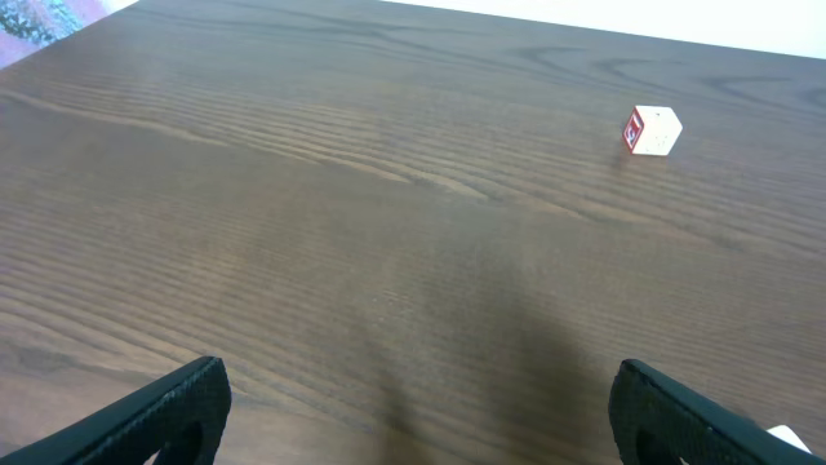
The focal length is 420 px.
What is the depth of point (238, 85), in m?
0.411
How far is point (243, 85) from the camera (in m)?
0.411
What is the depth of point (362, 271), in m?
0.265
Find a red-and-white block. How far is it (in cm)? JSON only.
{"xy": [652, 131], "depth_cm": 33.7}
